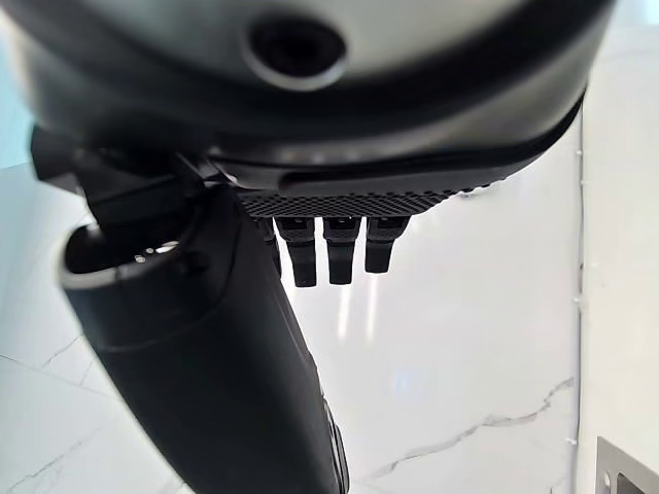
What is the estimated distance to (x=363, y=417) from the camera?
439mm

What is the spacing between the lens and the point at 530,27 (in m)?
0.042

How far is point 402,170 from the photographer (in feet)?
0.209

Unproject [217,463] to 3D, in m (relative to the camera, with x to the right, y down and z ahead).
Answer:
(-0.022, 0.041, 0.063)

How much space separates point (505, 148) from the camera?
6.2cm

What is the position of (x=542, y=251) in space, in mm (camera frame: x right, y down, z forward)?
(291, -11, 425)

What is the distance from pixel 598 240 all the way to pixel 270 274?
0.491 metres

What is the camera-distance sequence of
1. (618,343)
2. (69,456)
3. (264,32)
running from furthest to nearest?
(69,456)
(618,343)
(264,32)

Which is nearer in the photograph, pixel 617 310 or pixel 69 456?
pixel 617 310

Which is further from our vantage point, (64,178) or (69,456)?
(69,456)

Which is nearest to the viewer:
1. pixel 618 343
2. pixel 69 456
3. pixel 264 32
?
pixel 264 32

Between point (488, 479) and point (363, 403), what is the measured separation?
17.6cm

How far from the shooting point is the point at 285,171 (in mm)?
60

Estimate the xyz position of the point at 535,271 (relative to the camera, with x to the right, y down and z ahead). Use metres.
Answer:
(0.281, 0.016, 0.424)

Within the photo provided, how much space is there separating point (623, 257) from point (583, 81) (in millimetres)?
434

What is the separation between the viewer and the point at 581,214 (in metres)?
0.422

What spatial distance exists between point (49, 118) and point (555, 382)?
516mm

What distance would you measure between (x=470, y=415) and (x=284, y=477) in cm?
43.3

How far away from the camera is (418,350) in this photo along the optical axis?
1.468ft

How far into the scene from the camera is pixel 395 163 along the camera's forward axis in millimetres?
63

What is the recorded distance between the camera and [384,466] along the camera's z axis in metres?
0.420

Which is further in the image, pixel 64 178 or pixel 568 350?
pixel 568 350

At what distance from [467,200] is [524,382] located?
25.8 cm
